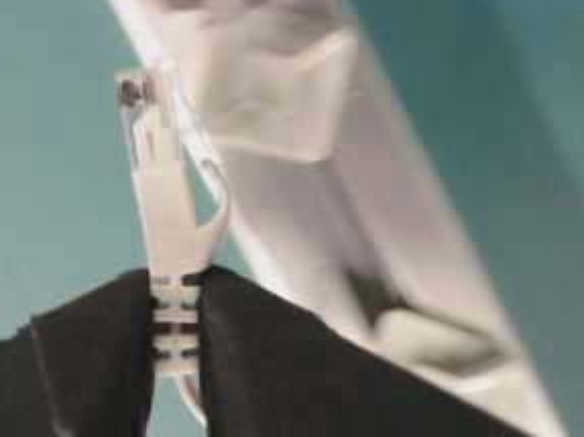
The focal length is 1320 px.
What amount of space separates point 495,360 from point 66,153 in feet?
0.27

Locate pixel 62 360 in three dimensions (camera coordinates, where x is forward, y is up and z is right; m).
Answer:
(0.110, -0.012, -0.019)

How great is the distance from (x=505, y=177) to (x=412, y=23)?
0.03m

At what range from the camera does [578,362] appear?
0.23 meters

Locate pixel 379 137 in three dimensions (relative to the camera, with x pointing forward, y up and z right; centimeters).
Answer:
(19.6, 1.2, 1.3)

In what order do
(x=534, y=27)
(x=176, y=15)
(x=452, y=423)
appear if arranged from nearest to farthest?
1. (x=452, y=423)
2. (x=176, y=15)
3. (x=534, y=27)

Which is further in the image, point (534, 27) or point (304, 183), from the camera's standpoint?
point (534, 27)

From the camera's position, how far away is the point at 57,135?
0.23 metres

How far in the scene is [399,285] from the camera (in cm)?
19.7

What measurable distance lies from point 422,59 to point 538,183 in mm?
28

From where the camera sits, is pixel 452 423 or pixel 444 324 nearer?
pixel 452 423

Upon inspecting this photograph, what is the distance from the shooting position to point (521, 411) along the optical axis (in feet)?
0.63

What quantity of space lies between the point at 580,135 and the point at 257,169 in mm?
61

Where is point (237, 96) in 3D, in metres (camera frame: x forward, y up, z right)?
(0.191, 0.018, -0.008)

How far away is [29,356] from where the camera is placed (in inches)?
4.36

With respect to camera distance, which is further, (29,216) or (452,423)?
(29,216)

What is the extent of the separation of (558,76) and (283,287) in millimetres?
63

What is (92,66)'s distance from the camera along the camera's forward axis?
0.23 metres

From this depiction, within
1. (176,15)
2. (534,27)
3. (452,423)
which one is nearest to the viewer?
(452,423)

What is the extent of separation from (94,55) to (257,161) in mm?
46

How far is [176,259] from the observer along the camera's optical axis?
0.514 ft

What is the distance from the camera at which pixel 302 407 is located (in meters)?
0.10

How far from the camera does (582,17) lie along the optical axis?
223mm
